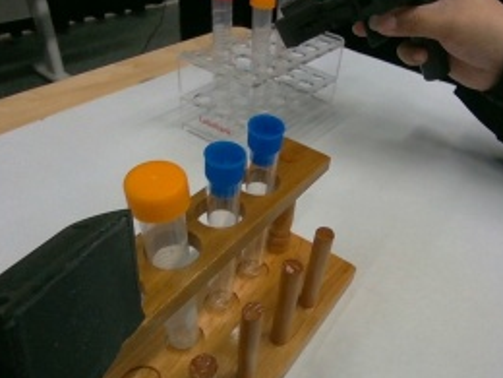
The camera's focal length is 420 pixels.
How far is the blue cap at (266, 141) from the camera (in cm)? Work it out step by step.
Real span ≈ 2.2 cm
Endpoints: (266, 115), (266, 165)
Span in pixels = 165 − 115 = 50 px
Depth = focal length × real span / span in pixels = 420 × 2.2 / 50 = 18.5 cm
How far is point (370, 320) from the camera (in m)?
0.260
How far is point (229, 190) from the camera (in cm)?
16.9
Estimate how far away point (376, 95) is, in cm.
50.7
